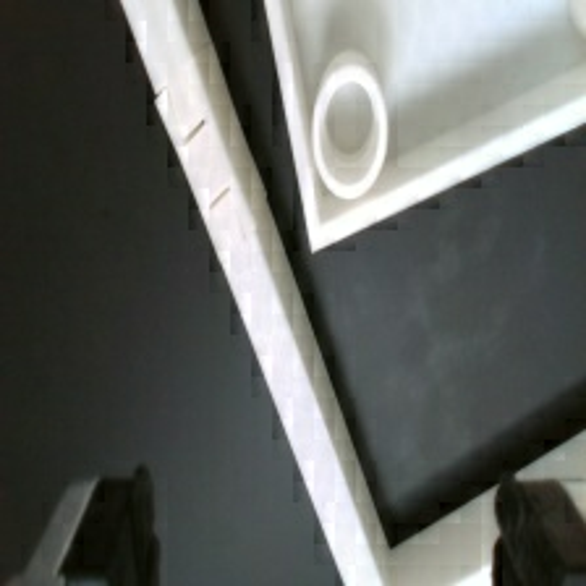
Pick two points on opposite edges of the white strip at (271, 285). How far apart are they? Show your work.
Real span ≈ 3.2 cm
Edge pixels: (236, 298), (293, 278)
Span in pixels = sqrt((293 - 236)^2 + (298 - 278)^2) = 60 px
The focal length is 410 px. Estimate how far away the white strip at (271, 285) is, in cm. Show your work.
Depth = focal length * real span / span in pixels = 410 * 3.2 / 60 = 21.9 cm
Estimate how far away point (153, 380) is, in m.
0.253
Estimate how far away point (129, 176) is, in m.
0.224
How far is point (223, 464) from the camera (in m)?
0.262
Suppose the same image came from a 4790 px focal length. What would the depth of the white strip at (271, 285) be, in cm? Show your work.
Depth = focal length * real span / span in pixels = 4790 * 3.2 / 60 = 255.5 cm
